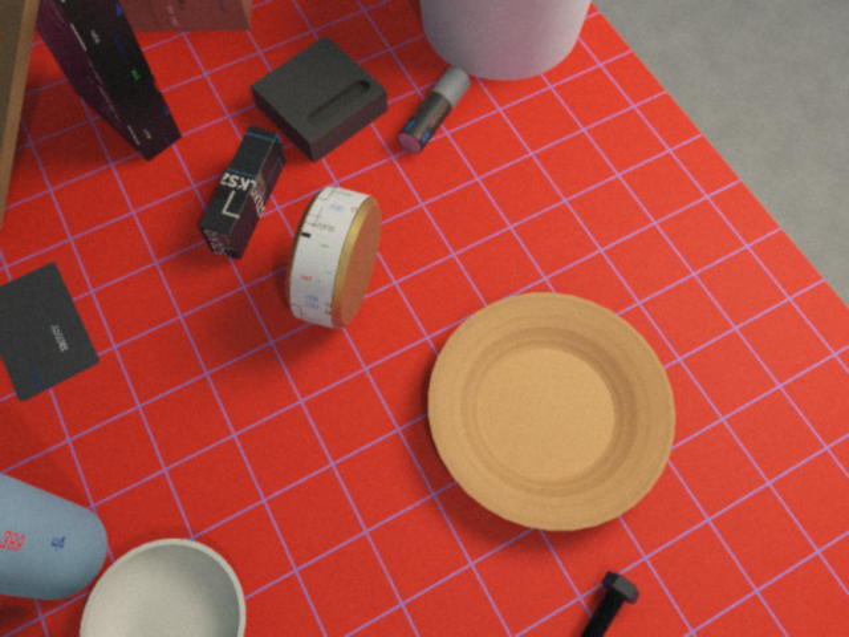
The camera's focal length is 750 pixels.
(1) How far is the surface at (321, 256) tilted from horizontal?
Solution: 27 deg
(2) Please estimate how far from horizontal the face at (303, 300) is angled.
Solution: 69 deg
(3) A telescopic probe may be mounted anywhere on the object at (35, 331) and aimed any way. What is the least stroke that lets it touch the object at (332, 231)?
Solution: 13 cm
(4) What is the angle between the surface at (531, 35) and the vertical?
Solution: 3 deg
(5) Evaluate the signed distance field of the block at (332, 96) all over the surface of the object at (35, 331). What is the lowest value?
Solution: 18 cm
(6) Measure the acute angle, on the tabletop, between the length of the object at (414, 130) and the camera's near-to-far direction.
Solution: 31 deg
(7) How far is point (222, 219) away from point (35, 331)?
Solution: 14 cm
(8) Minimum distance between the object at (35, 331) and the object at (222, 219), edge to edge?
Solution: 9 cm
